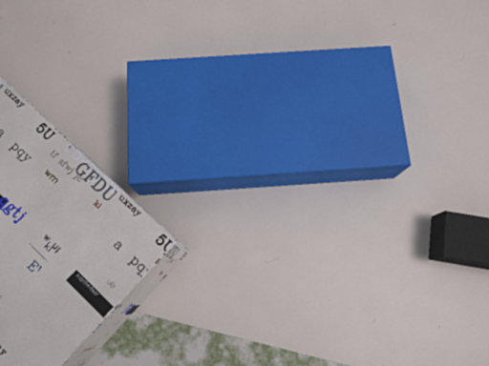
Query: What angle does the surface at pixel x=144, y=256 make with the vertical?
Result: 90 deg
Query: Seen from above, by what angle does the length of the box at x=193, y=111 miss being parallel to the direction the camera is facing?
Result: 85 deg
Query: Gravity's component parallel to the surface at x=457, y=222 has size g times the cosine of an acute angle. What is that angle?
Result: 90 deg
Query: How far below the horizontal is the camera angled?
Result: 76 deg
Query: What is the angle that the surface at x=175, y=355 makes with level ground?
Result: 0 deg
